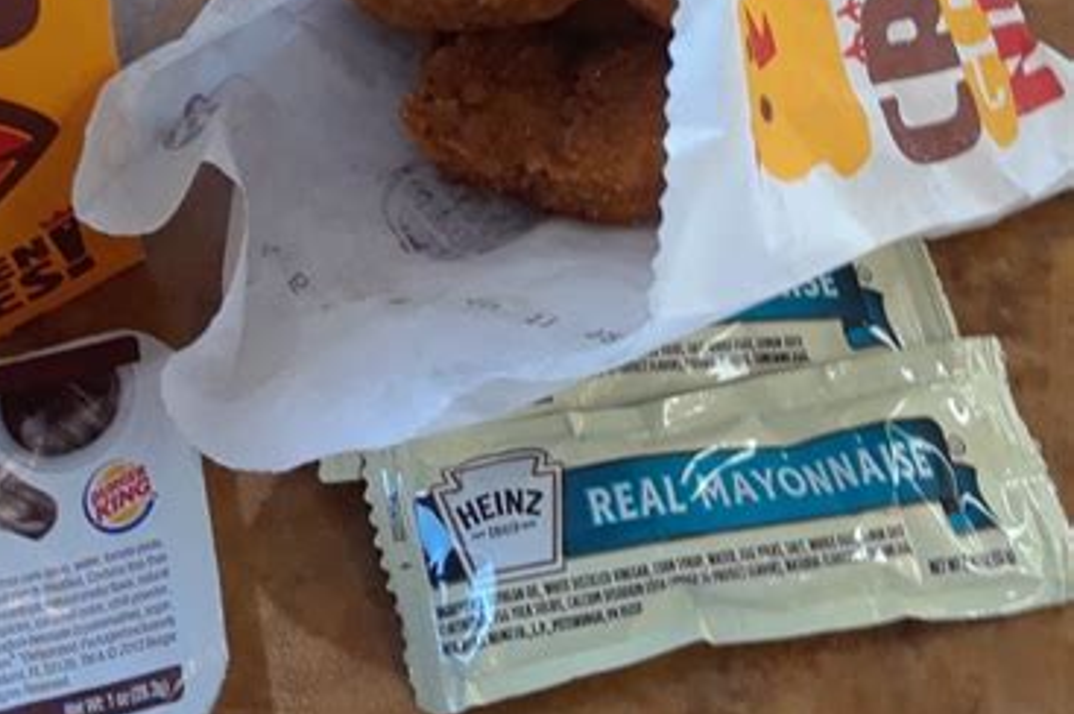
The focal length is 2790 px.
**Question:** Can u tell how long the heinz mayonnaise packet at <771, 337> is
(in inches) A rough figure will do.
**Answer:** roughly 4 inches

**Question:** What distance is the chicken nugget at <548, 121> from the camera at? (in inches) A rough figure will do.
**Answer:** roughly 16 inches

